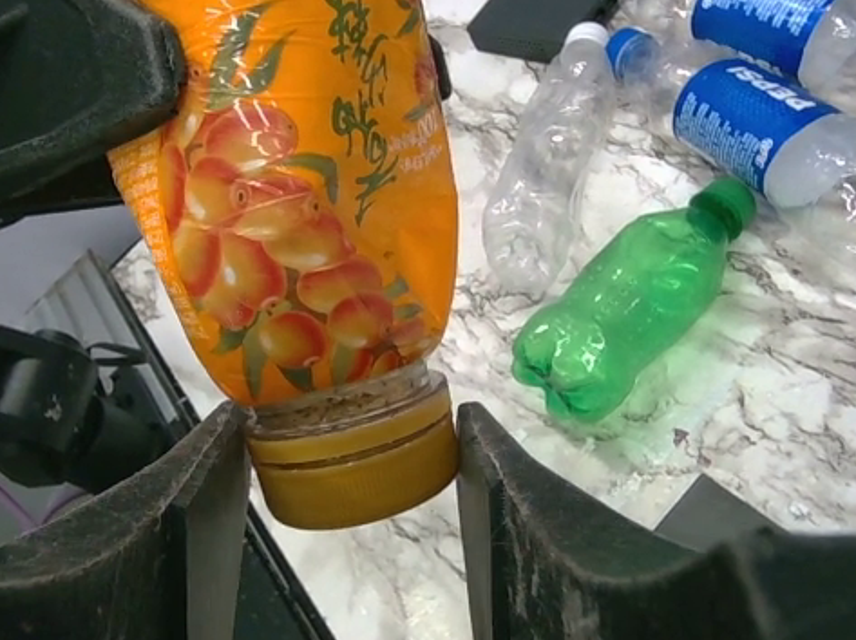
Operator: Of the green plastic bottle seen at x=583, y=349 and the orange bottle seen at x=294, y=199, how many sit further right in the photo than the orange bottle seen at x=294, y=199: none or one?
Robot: One
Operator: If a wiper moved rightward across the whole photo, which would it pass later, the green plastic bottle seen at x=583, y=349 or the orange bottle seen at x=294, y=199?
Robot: The green plastic bottle
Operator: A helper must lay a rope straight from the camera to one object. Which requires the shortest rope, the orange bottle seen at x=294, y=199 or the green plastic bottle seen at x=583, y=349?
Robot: The orange bottle
